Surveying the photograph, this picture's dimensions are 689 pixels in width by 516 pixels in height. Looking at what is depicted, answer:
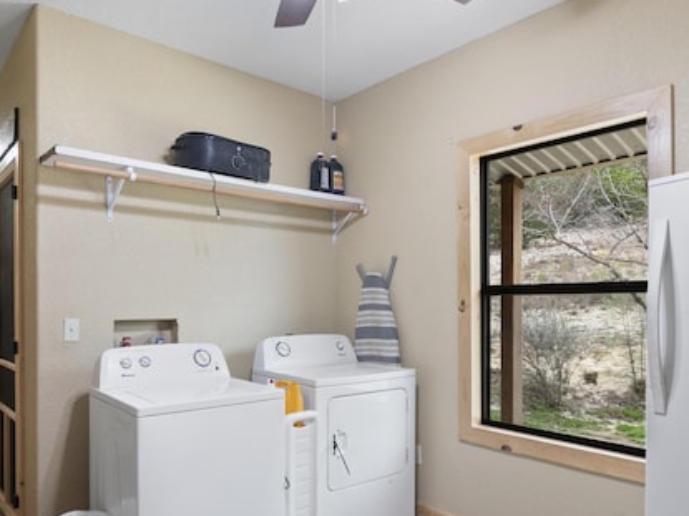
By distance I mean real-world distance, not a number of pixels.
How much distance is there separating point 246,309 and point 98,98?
4.52ft

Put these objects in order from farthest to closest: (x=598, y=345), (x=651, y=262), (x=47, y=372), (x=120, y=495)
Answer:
(x=598, y=345) > (x=47, y=372) > (x=120, y=495) > (x=651, y=262)

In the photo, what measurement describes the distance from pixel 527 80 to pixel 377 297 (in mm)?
1435

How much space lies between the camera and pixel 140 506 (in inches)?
75.9

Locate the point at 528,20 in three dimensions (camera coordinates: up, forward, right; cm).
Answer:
(116, 273, 90)

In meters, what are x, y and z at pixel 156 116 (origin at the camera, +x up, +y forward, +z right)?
(0.76, 2.93, -1.02)

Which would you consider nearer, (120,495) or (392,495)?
(120,495)

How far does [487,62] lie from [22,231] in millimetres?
2537

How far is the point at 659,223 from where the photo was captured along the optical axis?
1.69m

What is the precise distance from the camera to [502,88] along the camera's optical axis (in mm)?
2831

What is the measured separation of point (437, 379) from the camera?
9.95 ft

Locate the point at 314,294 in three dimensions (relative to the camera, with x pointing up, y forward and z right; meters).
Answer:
(-0.25, 3.56, -0.20)

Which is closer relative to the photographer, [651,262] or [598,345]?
[651,262]

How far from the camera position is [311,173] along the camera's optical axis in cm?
353

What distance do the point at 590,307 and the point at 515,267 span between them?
0.44m

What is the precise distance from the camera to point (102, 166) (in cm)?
251

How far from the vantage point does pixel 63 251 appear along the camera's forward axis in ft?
8.36

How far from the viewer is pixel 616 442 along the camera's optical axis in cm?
238

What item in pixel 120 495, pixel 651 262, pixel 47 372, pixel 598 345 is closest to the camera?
pixel 651 262

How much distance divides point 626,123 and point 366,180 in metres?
1.56

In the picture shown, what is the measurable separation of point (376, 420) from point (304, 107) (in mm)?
2098

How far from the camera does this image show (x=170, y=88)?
299 cm

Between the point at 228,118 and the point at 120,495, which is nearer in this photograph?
the point at 120,495
